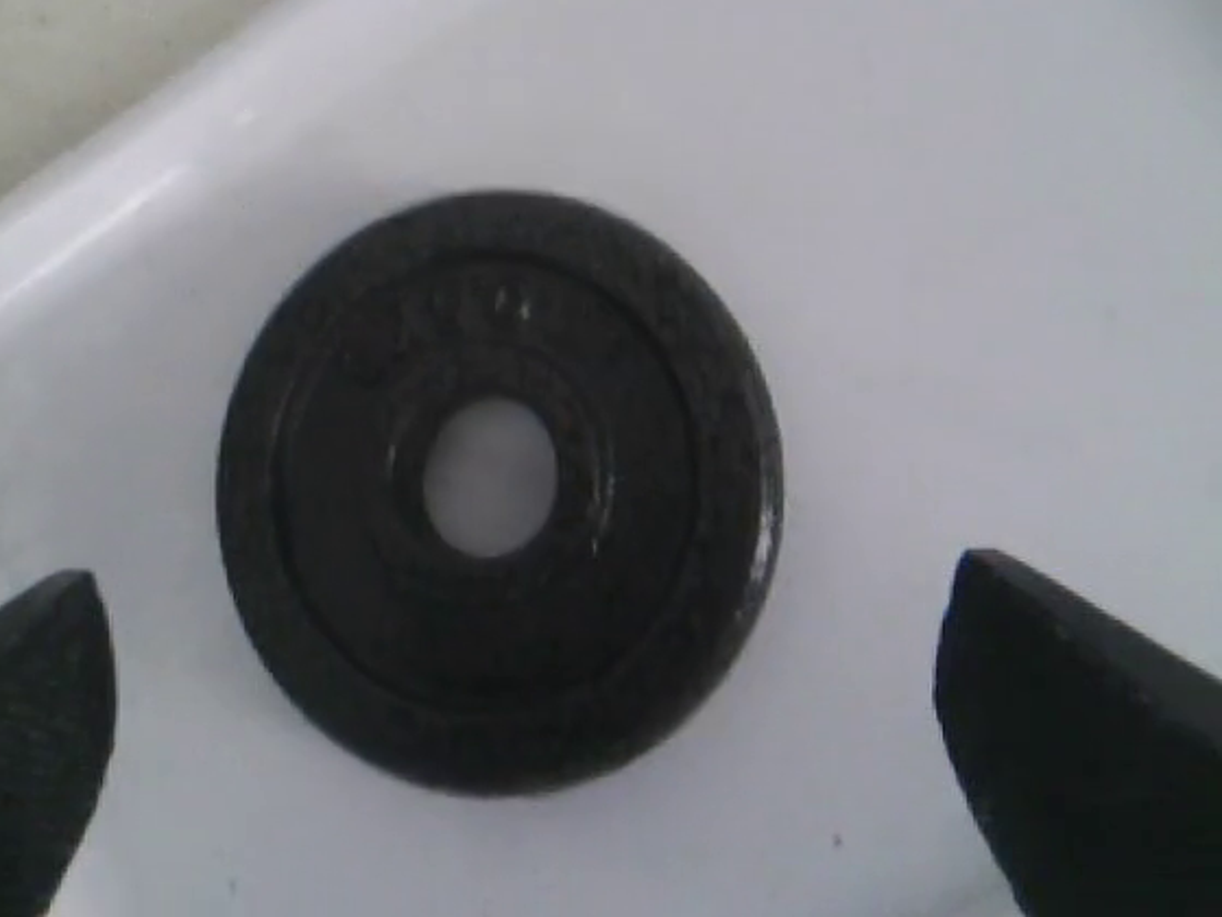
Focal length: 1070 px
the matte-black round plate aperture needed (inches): 4
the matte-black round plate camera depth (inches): 7
